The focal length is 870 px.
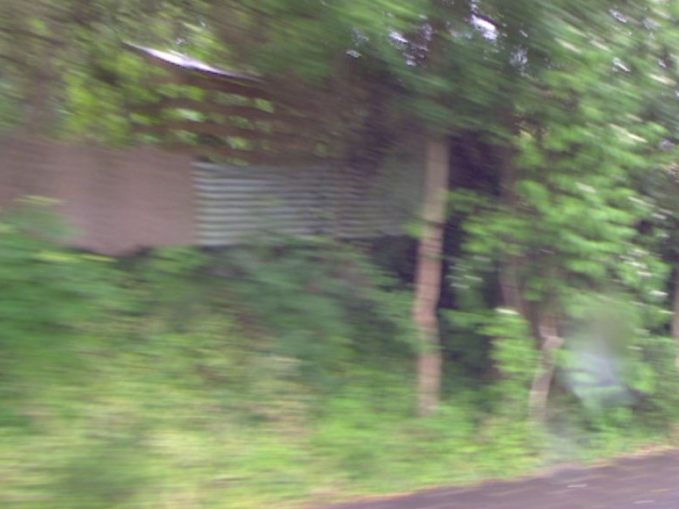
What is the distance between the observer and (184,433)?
6.79 meters

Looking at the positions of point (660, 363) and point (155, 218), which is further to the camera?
point (155, 218)

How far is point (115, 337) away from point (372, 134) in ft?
10.9

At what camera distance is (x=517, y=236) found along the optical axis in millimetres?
7426

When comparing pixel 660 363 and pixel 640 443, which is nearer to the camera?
pixel 640 443

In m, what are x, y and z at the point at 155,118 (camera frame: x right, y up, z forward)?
(-2.12, 1.54, 11.00)

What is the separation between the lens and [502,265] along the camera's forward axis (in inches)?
325

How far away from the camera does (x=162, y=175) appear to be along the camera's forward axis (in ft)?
30.1

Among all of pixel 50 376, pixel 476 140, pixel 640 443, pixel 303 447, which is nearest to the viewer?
pixel 50 376

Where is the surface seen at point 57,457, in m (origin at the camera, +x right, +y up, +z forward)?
(-1.70, -1.21, 5.67)

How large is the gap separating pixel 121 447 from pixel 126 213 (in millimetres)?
3162

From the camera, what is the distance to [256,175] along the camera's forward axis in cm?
1000

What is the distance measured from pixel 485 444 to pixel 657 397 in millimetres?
2249

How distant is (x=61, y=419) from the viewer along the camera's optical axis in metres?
6.41

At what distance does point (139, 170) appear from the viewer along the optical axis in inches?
356

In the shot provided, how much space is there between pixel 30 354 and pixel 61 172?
2.90m

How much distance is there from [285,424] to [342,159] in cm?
321

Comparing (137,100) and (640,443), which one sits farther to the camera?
(137,100)

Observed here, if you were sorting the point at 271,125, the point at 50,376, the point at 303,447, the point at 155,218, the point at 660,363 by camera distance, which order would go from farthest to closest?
the point at 271,125
the point at 155,218
the point at 660,363
the point at 303,447
the point at 50,376

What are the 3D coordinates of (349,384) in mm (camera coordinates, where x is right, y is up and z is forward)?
(95, -1132, 7927)

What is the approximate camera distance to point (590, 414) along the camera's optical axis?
7.96m

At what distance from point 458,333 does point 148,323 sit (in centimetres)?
328

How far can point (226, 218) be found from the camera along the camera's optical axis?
9685 millimetres
